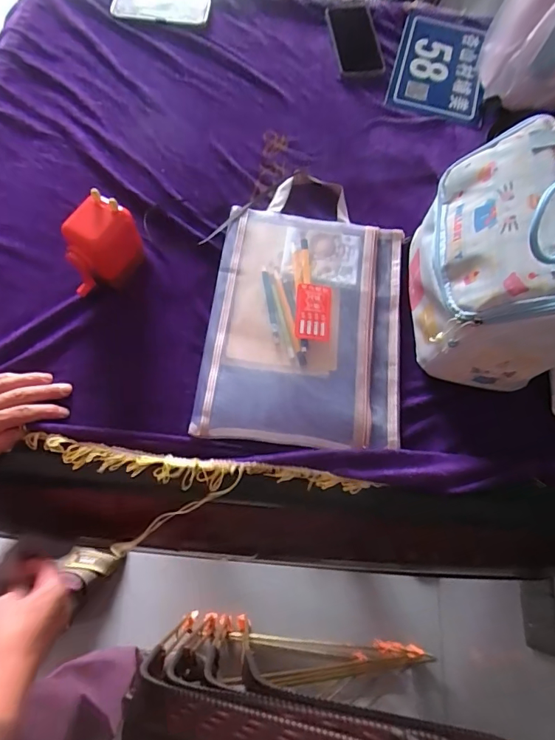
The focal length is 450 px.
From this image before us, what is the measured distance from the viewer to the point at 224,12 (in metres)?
0.770

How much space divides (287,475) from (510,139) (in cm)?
42.8

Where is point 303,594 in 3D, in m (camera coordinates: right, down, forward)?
(0.074, 0.636, 1.281)

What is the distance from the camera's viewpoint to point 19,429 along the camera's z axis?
19.91 inches

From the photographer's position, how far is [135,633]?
1.249 metres

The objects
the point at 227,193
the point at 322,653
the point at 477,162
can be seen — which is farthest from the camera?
the point at 322,653

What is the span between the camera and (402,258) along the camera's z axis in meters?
0.617

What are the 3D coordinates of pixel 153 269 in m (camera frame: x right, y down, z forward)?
(-0.167, -0.136, 0.609)

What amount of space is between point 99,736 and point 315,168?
38.26 inches

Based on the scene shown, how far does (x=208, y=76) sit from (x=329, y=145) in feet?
0.759

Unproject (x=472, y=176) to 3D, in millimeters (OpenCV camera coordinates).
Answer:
(212, -209, 489)

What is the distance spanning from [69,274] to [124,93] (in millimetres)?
337

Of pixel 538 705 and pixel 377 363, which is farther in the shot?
pixel 538 705

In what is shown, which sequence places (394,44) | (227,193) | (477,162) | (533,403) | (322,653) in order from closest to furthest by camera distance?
(477,162), (533,403), (227,193), (394,44), (322,653)

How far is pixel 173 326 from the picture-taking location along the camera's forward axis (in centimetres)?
58.1

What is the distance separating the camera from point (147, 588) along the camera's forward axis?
1307mm

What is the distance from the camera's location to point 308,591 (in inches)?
50.30

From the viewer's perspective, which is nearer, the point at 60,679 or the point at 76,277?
the point at 76,277

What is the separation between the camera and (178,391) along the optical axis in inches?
21.23

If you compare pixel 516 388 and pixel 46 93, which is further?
pixel 46 93

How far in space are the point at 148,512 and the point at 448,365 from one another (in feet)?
1.287

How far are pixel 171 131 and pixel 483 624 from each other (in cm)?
124.2

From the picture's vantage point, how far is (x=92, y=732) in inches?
28.67
